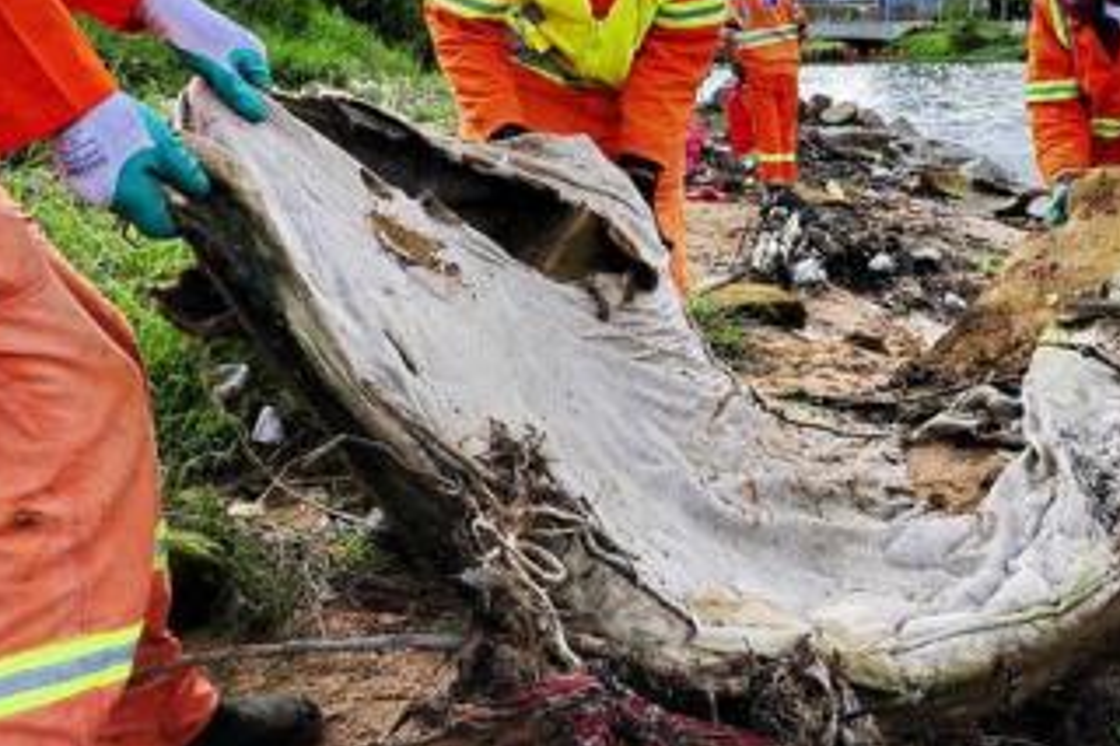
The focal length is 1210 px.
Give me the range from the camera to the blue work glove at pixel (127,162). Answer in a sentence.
That's 39.7 inches.
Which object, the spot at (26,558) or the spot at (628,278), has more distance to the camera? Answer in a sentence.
It's the spot at (628,278).
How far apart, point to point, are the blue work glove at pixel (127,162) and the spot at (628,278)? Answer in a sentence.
It comes to 33.0 inches.
